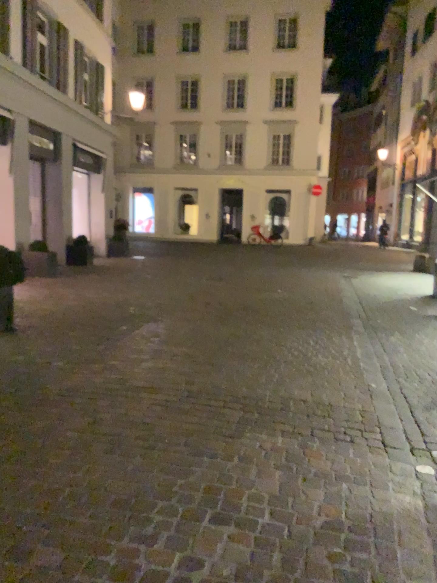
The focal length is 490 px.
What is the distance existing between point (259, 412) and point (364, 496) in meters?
1.07

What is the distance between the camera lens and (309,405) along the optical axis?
3.58 metres

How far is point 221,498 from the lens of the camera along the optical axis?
7.72 feet

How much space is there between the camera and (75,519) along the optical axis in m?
2.18

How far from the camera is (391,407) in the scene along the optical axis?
11.9 feet

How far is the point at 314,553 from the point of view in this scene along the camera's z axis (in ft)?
6.66

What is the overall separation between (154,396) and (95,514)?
1.43 m

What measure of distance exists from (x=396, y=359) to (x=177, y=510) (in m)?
3.21

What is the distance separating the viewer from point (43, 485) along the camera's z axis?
244cm

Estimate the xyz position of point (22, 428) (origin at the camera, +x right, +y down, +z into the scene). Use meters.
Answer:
(-1.23, 0.90, 3.08)

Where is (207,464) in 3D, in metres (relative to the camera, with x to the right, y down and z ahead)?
(-0.06, 0.98, 2.67)

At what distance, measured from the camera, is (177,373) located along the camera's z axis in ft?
13.5

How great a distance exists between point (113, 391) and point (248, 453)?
51.5 inches

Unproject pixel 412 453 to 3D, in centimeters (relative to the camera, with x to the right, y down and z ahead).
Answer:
(117, 101, 294)

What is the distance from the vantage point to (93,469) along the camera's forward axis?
8.51 feet

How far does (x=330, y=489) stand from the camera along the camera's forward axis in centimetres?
249
